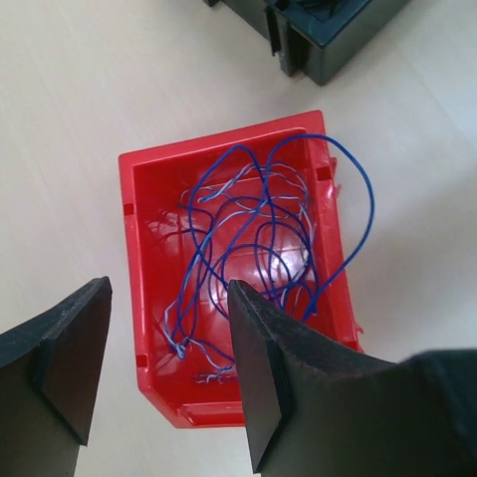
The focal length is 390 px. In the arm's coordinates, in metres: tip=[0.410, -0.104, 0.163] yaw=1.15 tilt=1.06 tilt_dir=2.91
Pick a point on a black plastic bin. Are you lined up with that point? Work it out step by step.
Black plastic bin: at (316, 34)
Spot straight below the gripper: (240, 290)
Offset right in the image ~ 0.061 m
Offset up in the image ~ 0.133 m
Image right, in the arm's axes = (cos(yaw), sin(yaw)) = (cos(1.15), sin(1.15)) = (0.408, 0.913)
Image up, in the arm's axes = (-sin(yaw), cos(yaw)) = (-0.913, 0.408)
Move = offset right * image right + offset up * image up = 0.061 * (0.408, 0.913) + 0.133 * (-0.913, 0.408) = (-0.097, 0.110) m
Goal = tip + move = (0.410, -0.104) + (-0.097, 0.110) = (0.313, 0.006) m
Distance to move = sqrt((-0.097)**2 + 0.110**2) = 0.147 m
Lined up (within 0.02 m)? 0.147 >= 0.02, so no
